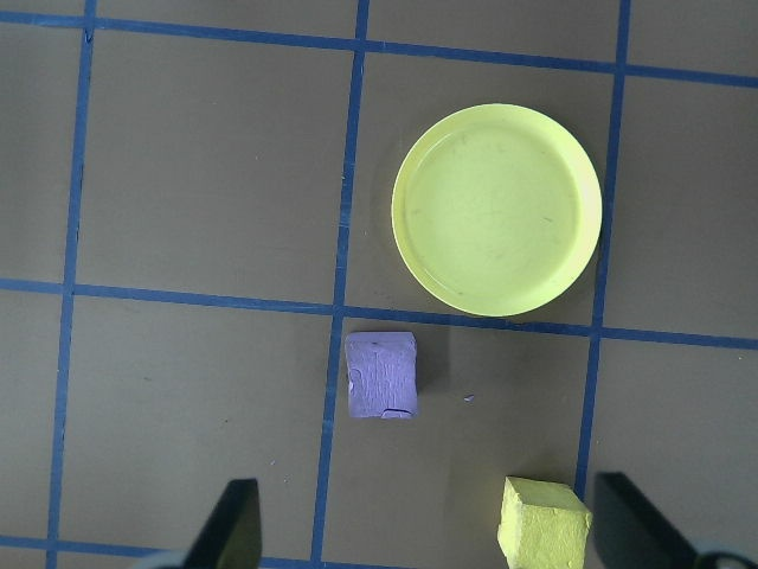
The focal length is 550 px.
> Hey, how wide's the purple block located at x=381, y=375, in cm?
5.9 centimeters
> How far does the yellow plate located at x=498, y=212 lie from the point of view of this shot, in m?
0.499 meters
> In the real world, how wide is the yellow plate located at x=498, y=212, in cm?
18.9 centimeters
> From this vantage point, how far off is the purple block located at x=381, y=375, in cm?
46.9 centimeters
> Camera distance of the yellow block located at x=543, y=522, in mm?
450 millimeters
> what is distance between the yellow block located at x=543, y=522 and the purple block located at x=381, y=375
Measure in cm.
17.8 centimeters
